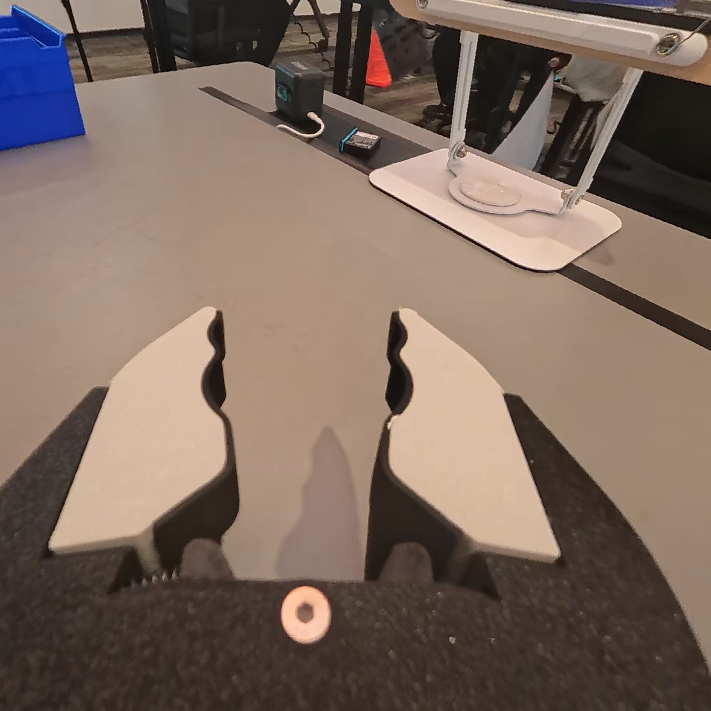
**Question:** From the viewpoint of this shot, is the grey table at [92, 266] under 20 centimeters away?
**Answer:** no

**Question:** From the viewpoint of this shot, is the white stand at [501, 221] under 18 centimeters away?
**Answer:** no

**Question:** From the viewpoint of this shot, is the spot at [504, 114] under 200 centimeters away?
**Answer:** yes

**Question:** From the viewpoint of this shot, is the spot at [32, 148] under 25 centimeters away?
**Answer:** no

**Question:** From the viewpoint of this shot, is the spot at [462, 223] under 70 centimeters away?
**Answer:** yes

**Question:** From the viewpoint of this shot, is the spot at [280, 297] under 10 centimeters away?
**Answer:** no

